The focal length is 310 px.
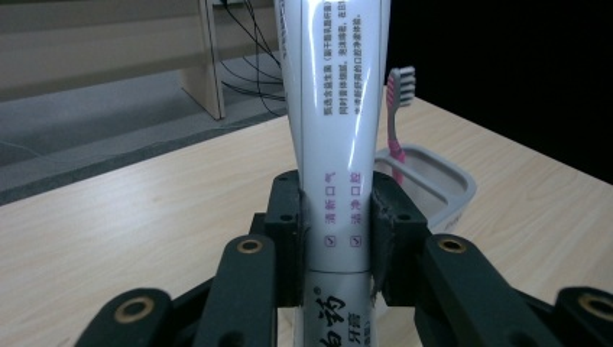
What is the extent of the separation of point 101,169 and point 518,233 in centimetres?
152.6

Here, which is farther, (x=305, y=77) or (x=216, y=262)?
(x=216, y=262)

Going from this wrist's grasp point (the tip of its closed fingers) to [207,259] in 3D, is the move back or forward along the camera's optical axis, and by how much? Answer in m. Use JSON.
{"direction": "forward", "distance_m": 0.189}

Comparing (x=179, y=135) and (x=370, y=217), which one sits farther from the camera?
(x=179, y=135)

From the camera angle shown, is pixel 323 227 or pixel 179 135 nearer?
pixel 323 227

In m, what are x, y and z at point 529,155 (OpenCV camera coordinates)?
(0.349, -0.029, 0.487)

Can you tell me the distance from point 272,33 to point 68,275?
1616 mm

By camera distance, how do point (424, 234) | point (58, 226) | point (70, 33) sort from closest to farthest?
point (424, 234) → point (58, 226) → point (70, 33)

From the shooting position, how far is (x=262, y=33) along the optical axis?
1624mm

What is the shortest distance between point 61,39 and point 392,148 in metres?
1.441

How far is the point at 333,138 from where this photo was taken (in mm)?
91

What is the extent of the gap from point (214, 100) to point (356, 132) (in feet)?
5.704

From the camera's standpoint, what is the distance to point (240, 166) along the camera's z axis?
1.382ft

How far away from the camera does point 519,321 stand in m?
0.049

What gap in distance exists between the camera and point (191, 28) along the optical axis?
4.695 ft

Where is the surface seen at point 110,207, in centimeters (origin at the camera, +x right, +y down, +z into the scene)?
(-21.9, 3.8, 34.8)

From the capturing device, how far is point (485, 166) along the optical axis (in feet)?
1.491

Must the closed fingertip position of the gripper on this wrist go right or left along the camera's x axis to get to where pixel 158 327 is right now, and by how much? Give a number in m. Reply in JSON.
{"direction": "left", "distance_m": 0.035}

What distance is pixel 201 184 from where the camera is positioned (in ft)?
1.272

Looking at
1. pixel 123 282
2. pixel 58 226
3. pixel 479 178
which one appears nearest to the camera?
pixel 123 282

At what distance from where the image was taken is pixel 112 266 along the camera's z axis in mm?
289

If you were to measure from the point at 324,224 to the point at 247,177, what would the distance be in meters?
0.323

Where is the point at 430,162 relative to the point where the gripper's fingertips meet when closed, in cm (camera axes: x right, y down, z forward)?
(9.4, -1.7, 15.0)

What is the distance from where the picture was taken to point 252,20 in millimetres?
1569

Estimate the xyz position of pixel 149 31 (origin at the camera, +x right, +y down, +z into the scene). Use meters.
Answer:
(-0.674, -0.612, 1.336)

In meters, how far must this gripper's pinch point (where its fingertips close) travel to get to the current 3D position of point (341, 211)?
0.022

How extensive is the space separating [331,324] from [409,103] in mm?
185
